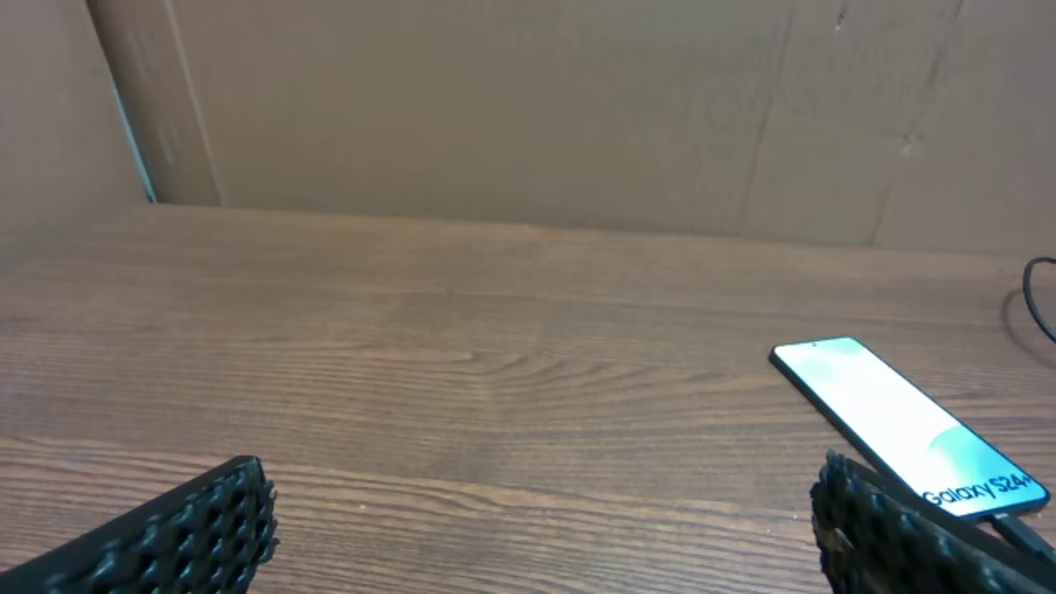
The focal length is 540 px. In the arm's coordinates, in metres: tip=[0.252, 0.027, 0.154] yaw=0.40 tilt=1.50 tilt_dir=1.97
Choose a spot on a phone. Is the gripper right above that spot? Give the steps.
Phone: pixel (918, 444)
Where the gripper would land: below the picture
Offset right in the picture ≈ 0.242 m
Offset up in the picture ≈ 0.169 m
Picture right, in the arm's axes = (cos(yaw), sin(yaw)) = (cos(0.40), sin(0.40)) = (0.921, 0.389)
Picture up, in the arm's axes = (-sin(yaw), cos(yaw)) = (-0.389, 0.921)
Move = offset right × picture right + offset up × picture up = 0.242 × (0.921, 0.389) + 0.169 × (-0.389, 0.921) = (0.157, 0.250) m
New position = tip + move = (0.252, 0.027) + (0.157, 0.250) = (0.409, 0.277) m
Length of the move = √(0.157² + 0.250²) = 0.295 m
Lined up (within 0.02 m)? 0.295 ≥ 0.02, so no
